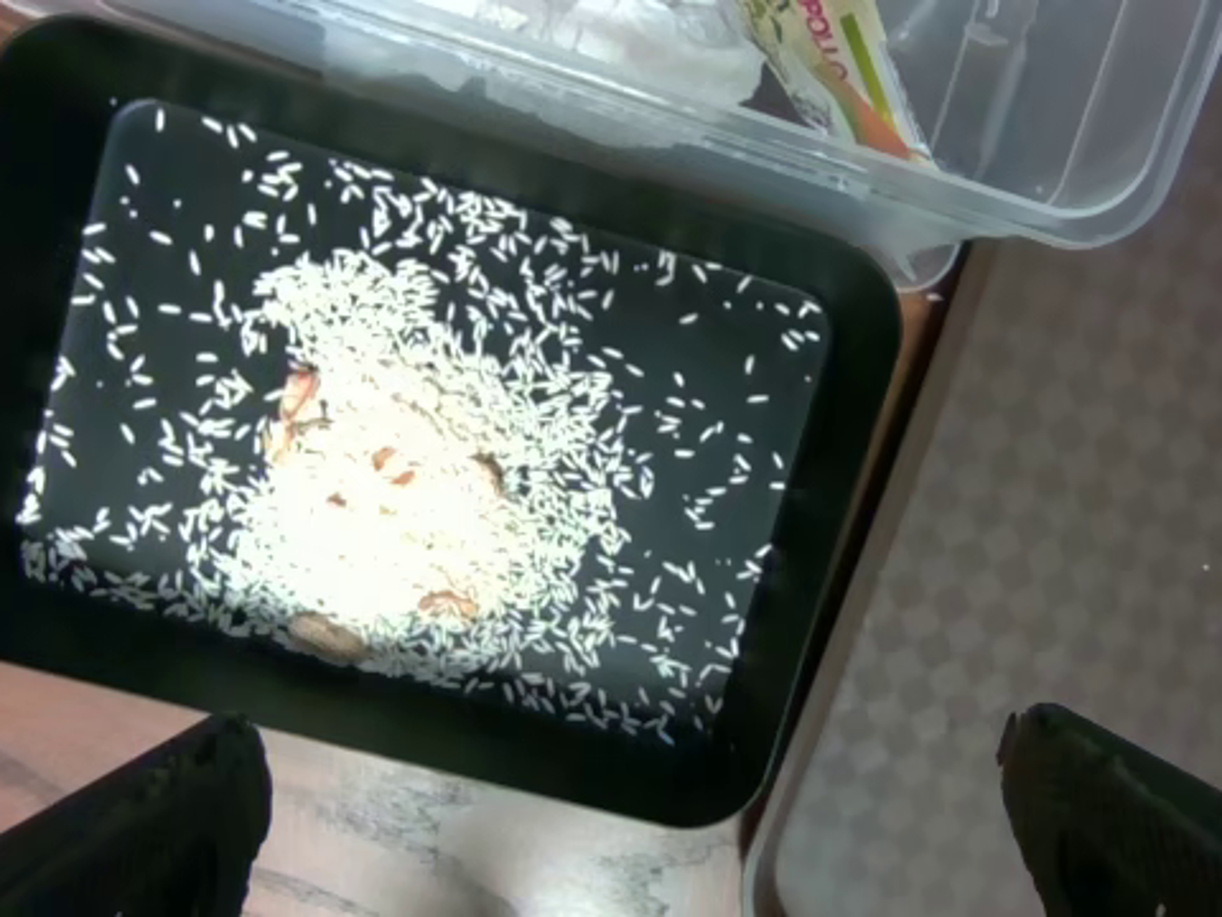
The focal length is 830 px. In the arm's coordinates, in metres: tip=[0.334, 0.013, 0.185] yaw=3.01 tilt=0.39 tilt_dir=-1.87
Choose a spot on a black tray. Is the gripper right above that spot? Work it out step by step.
Black tray: at (757, 683)
Spot straight below the gripper: (589, 517)
Gap right in the picture ≈ 0.058 m
Gap up in the picture ≈ -0.056 m
Picture right, in the arm's axes = (cos(yaw), sin(yaw)) = (cos(3.01), sin(3.01)) = (-0.991, 0.131)
Picture up, in the arm's axes = (-sin(yaw), cos(yaw)) = (-0.131, -0.991)
Move = gap right × picture right + gap up × picture up = 0.058 × (-0.991, 0.131) + (-0.056) × (-0.131, -0.991) = (-0.050, 0.063) m
Target = tip + move = (0.334, 0.013) + (-0.050, 0.063) = (0.284, 0.076) m
Distance to move = √((-0.050)² + 0.063²) = 0.080 m
Lined up (within 0.02 m)? 0.080 ≥ 0.02, so no
